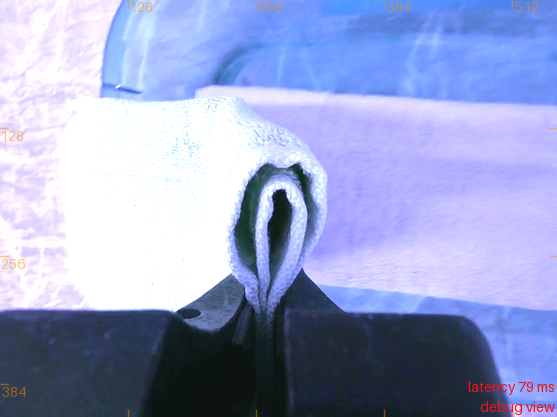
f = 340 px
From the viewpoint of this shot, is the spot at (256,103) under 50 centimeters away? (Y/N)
Y
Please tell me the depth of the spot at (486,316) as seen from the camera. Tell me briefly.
Close to 27.7 centimeters.
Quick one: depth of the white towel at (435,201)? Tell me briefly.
Looks like 22.0 centimeters.
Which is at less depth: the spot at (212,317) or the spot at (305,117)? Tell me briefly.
It looks like the spot at (212,317) is nearer.
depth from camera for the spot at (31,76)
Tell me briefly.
About 29.0 centimeters from the camera.
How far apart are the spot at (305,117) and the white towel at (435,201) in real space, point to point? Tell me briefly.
Straight line: 10.0 centimeters.
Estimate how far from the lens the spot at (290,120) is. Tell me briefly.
Looks like 22.0 centimeters.
